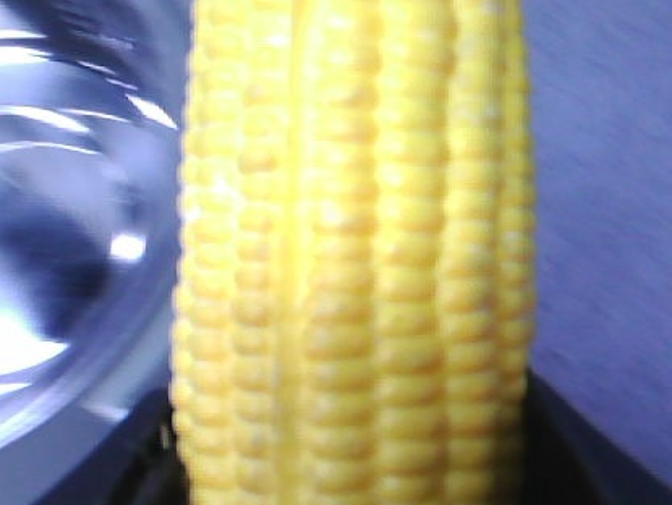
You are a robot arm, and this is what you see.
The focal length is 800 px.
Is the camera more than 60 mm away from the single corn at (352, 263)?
yep

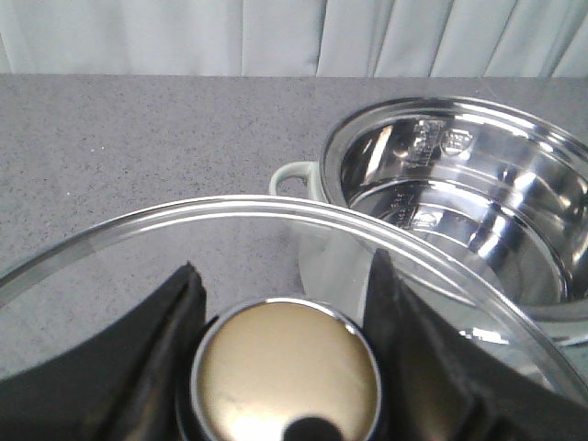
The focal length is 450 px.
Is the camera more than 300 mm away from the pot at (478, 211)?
yep

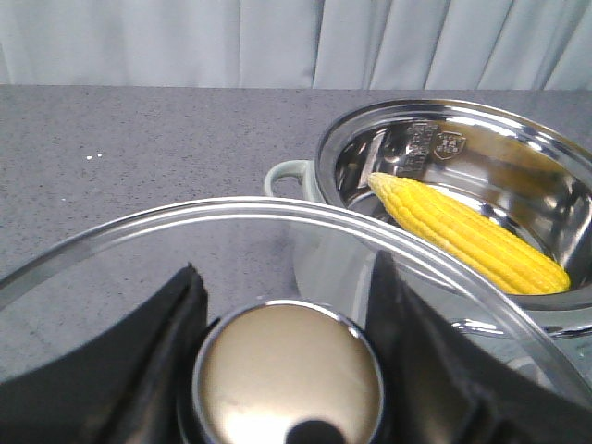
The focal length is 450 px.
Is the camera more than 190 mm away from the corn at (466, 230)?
yep

